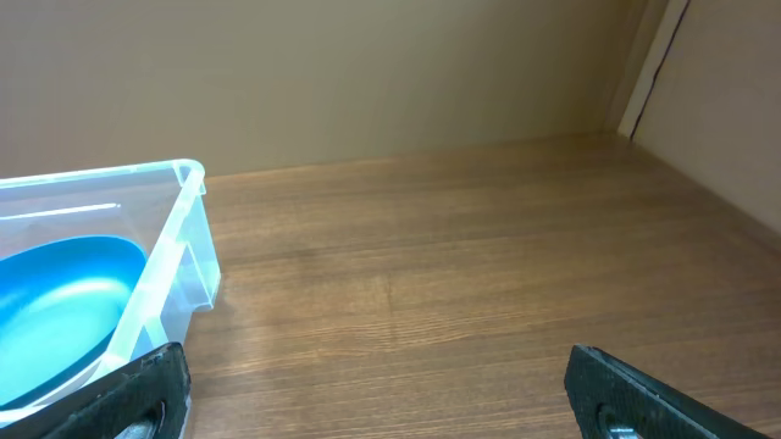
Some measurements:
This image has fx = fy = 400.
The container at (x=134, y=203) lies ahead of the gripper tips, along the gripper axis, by 312 millimeters.
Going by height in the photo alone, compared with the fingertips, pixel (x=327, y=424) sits lower.
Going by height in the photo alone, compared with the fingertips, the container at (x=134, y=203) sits higher.
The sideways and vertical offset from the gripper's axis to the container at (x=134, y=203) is 269 millimeters to the left and 87 millimeters down.
